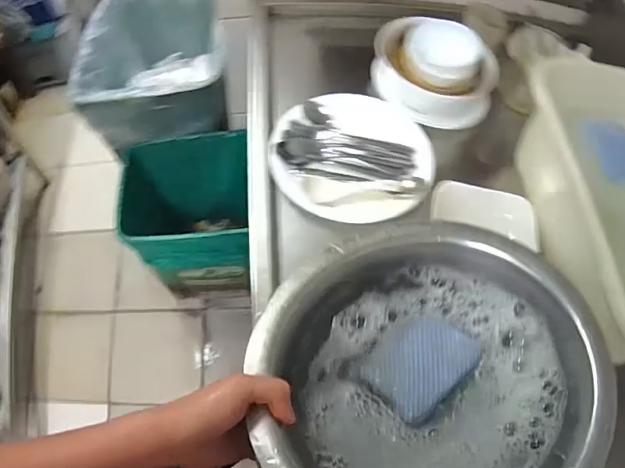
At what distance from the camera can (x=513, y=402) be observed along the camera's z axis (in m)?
0.381

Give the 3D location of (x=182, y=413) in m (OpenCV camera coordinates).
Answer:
(-0.092, 0.127, 0.315)

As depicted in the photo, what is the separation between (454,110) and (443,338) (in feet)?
1.423

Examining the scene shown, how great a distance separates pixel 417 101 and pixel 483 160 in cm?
26.8

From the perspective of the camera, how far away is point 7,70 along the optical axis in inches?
58.50

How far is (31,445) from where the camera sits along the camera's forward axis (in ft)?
0.910

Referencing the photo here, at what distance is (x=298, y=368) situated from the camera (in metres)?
0.419

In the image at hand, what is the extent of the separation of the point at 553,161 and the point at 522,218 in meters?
0.112

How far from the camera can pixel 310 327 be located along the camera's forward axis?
0.426 meters

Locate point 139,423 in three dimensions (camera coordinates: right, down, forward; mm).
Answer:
(-122, 132, 305)

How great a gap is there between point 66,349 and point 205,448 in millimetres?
1294

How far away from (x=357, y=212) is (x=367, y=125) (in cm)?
15.6

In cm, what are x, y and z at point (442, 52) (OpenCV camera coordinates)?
(18.9, -26.8, 64.9)

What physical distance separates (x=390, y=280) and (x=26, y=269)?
1469mm

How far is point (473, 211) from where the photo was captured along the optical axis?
622 mm

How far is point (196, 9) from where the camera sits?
1.257 metres

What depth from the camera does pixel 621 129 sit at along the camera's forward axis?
0.574m

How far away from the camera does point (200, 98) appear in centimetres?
104.3
